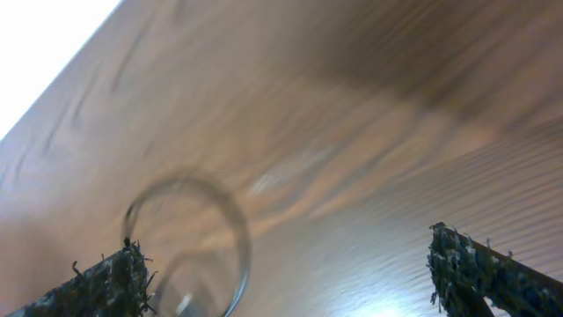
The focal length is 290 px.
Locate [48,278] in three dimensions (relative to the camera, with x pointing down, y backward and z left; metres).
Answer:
(0.188, -0.437, 0.356)

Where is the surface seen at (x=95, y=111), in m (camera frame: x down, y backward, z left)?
(-0.062, -0.386, 0.250)

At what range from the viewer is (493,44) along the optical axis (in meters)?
0.179

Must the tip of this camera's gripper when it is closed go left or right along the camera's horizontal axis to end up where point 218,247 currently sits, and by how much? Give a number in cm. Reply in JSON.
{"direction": "left", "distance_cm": 5.9}

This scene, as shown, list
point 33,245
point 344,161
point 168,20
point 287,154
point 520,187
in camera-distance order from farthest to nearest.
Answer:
point 33,245
point 168,20
point 287,154
point 344,161
point 520,187

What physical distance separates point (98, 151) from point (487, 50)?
43.1 centimetres

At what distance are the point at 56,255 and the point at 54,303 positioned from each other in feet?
1.577

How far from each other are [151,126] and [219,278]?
0.185 m

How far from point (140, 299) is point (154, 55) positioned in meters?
0.305

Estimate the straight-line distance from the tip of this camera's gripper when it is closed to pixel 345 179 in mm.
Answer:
138

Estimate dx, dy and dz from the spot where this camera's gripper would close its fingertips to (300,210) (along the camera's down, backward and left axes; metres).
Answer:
(0.009, -0.144, -0.018)

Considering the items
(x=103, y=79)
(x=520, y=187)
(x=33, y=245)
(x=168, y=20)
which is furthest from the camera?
(x=33, y=245)

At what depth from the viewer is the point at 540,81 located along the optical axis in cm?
16.8

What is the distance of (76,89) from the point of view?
1.346 feet

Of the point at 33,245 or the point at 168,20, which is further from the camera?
the point at 33,245

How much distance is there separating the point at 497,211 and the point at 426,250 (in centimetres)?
5.0

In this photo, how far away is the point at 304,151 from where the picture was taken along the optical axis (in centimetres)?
23.8

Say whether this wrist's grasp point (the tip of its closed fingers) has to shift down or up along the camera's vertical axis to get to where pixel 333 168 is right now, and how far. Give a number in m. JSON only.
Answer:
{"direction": "up", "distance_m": 0.026}

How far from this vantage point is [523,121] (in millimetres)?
171

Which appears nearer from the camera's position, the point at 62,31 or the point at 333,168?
the point at 333,168

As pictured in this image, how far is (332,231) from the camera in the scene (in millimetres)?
225

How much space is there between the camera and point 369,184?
21.3 centimetres

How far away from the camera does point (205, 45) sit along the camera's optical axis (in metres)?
0.293

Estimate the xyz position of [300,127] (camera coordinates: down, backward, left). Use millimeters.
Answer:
(-25, -241, -18)

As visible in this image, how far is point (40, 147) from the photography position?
45.7cm

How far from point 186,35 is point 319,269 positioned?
270 millimetres
